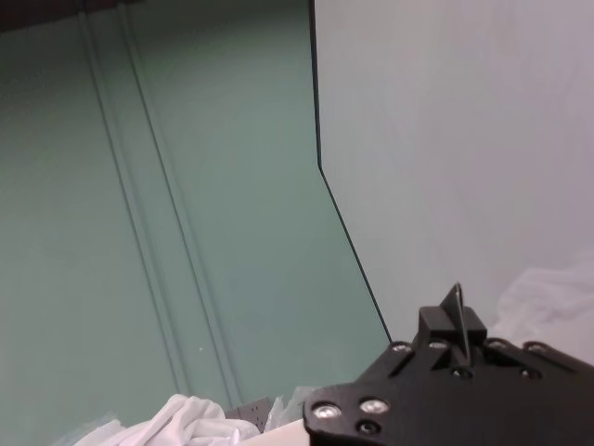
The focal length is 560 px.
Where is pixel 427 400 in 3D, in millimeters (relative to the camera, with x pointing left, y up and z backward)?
(-25, -36, -118)

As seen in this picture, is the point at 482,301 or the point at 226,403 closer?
the point at 482,301

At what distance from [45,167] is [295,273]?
758mm

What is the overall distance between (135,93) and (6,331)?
0.751m

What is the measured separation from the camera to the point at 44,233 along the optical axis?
1.509 metres

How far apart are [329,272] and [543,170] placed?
127.3 centimetres

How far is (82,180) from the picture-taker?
157.1 cm

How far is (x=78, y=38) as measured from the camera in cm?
174.5

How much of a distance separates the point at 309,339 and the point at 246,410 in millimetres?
235

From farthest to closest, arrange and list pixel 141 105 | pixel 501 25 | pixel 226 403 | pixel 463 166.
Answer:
pixel 141 105 → pixel 226 403 → pixel 463 166 → pixel 501 25

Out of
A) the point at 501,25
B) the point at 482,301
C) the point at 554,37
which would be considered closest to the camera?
the point at 554,37

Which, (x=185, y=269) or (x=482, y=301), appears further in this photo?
(x=185, y=269)

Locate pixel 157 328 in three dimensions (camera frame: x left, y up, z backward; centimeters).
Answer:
(37.7, -24.9, -143.4)

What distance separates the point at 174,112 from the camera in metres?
1.667

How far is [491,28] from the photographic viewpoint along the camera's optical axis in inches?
10.18

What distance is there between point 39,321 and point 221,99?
2.605 feet

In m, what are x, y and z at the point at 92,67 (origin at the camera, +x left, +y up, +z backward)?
(0.644, 0.491, -1.710)

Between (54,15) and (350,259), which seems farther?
(54,15)

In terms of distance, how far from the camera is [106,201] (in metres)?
1.552

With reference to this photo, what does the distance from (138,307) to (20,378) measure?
0.317 m

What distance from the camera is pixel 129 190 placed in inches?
61.76

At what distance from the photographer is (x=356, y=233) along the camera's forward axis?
789 mm

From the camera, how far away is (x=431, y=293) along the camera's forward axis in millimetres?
507
